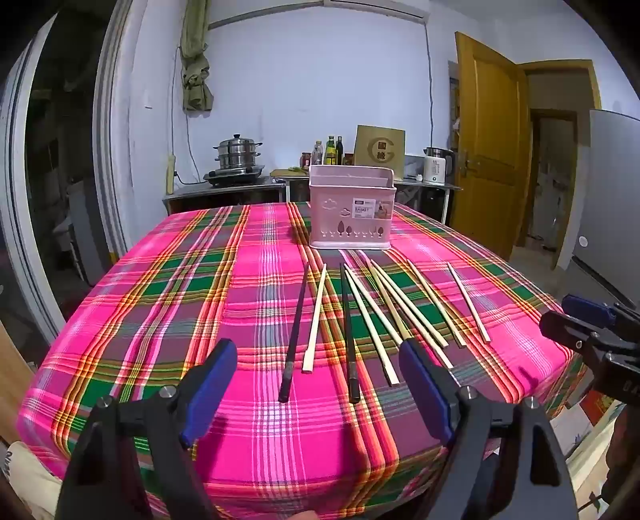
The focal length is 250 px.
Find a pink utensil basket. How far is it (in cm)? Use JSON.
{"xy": [352, 199], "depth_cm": 38.4}
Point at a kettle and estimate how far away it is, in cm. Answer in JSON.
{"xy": [436, 170], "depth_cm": 126.5}
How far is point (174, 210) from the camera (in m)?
1.271
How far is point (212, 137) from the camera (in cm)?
146.6
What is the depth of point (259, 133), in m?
1.499
